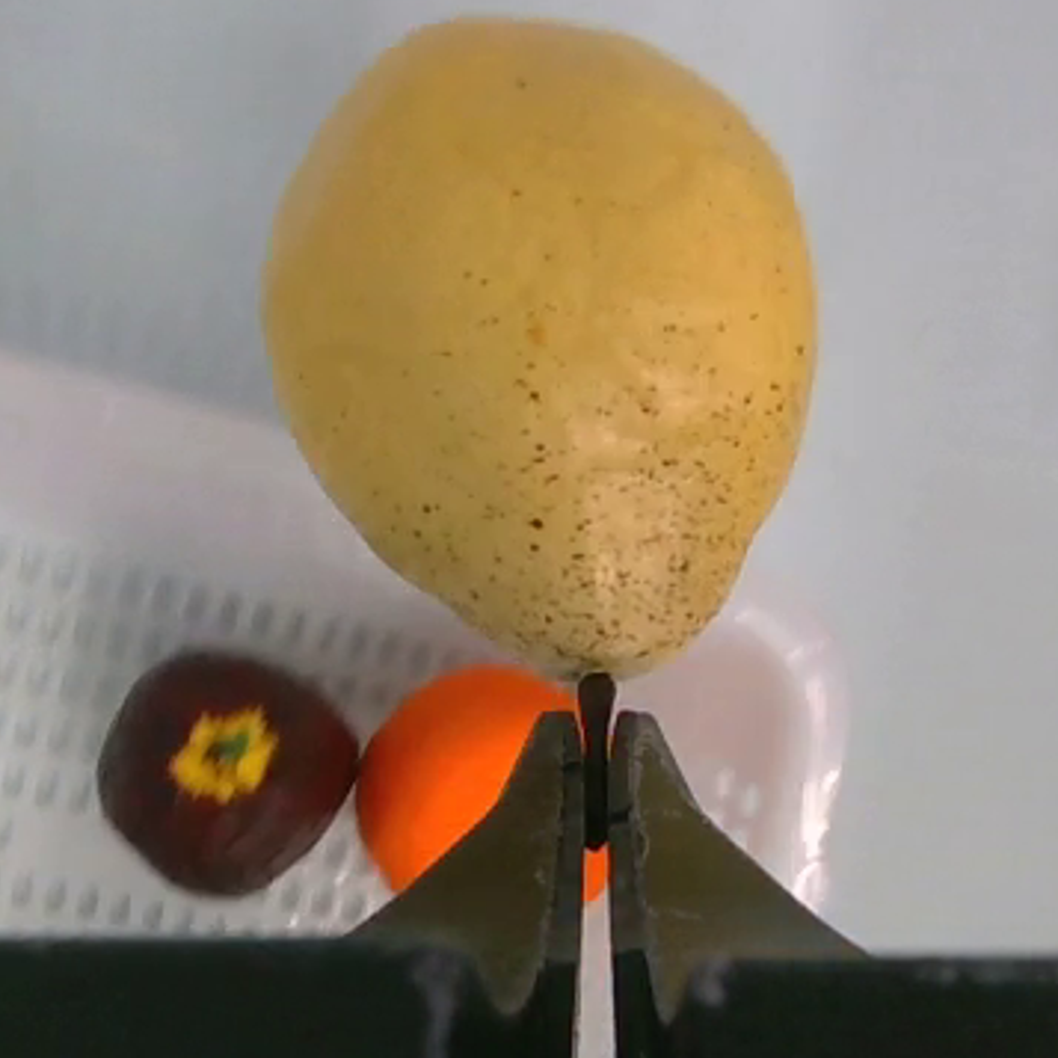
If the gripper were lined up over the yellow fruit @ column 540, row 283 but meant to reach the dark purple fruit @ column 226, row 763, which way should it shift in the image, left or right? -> left
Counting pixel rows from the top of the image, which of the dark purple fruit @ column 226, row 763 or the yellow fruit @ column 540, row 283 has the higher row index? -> the dark purple fruit
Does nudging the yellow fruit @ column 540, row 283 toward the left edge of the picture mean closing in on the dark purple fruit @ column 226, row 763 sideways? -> yes
